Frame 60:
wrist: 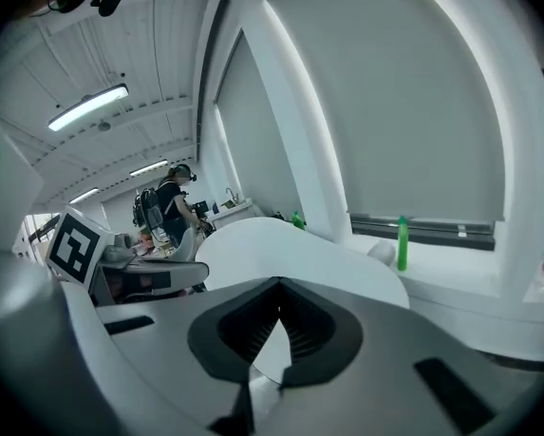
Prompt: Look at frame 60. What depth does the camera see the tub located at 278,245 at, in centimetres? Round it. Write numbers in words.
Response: one hundred sixteen centimetres

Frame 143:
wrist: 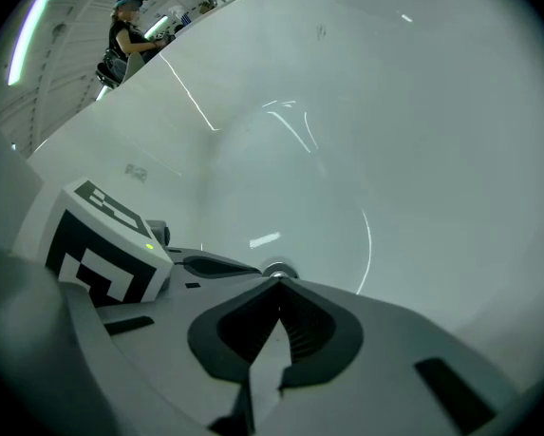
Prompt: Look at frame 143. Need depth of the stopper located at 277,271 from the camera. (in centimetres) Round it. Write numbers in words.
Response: twenty-three centimetres

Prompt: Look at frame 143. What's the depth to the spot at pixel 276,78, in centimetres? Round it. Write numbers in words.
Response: forty-two centimetres

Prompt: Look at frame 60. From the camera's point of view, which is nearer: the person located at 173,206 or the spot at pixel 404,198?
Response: the spot at pixel 404,198

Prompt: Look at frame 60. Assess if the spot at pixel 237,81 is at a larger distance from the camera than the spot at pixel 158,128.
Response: no

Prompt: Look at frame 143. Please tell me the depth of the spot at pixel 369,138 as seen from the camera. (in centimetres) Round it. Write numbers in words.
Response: nineteen centimetres

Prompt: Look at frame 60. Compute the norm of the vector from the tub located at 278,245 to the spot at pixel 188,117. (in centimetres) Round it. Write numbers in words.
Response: three hundred twenty-three centimetres

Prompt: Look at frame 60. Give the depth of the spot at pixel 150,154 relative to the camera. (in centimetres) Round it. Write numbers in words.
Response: two hundred ninety-four centimetres

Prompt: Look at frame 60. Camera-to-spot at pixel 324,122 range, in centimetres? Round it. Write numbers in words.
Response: sixty-six centimetres

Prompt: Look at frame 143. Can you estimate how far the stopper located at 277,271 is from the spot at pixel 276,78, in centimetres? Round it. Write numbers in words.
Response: sixty-six centimetres

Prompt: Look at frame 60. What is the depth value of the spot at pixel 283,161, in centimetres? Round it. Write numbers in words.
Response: one hundred eleven centimetres

